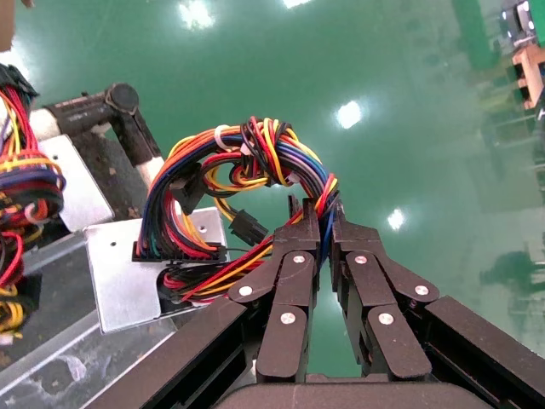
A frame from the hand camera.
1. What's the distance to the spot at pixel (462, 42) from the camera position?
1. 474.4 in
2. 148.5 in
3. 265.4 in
2. 148.5 in
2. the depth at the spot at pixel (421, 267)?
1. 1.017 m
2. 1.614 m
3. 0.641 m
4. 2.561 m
4. 2.561 m
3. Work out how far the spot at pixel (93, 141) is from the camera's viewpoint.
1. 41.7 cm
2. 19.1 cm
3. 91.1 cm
1. 41.7 cm
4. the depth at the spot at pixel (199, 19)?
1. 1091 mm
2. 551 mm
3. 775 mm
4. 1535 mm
4. 1535 mm
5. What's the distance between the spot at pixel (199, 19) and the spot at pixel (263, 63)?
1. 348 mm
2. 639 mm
1. 348 mm
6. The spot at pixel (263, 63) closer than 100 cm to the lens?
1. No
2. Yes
1. No
